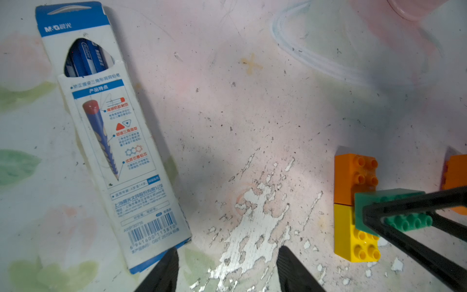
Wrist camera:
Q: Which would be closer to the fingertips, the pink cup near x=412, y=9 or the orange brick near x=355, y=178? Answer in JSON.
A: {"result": "orange brick"}
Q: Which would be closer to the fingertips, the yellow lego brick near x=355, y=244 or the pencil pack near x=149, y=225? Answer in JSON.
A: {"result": "pencil pack"}
